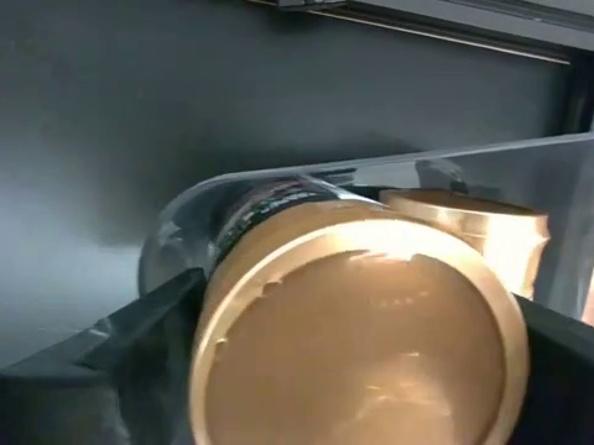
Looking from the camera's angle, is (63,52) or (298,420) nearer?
(298,420)

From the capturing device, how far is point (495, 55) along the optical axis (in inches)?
7.03

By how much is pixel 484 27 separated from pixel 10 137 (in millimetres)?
194

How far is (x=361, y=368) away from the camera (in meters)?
0.07

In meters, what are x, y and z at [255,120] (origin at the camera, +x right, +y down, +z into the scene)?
(-0.017, -0.042, 0.168)

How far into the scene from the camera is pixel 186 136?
165mm

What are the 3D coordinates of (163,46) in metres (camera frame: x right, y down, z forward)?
(-0.052, -0.070, 0.158)

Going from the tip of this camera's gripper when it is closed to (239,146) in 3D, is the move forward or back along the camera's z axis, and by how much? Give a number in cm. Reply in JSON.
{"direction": "forward", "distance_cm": 5.9}

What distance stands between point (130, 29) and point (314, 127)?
82 mm

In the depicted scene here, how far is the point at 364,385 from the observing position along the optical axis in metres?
0.07

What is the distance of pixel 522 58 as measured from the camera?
0.18 metres

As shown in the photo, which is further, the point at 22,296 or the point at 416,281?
the point at 22,296

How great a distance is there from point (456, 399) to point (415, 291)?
0.074 feet

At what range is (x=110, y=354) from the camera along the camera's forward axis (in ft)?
0.21

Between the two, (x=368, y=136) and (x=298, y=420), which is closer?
(x=298, y=420)

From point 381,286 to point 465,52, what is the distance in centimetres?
15.0

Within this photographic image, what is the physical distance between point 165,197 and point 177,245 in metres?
0.02

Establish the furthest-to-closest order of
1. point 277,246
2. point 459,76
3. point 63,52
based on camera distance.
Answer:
point 459,76, point 63,52, point 277,246

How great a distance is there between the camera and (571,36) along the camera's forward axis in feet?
0.56

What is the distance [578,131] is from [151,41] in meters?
0.19

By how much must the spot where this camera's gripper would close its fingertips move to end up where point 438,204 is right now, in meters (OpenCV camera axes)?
(0.040, -0.024, 0.032)

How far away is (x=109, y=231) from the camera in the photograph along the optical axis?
16.7 cm

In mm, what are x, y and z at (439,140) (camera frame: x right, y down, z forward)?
(65, -37, 183)

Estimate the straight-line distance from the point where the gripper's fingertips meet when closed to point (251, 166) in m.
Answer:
0.08

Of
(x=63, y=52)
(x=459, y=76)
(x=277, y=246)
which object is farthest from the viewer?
(x=459, y=76)

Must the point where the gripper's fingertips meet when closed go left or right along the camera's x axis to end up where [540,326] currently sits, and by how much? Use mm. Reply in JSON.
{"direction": "right", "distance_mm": 34}

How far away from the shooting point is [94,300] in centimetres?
17.1
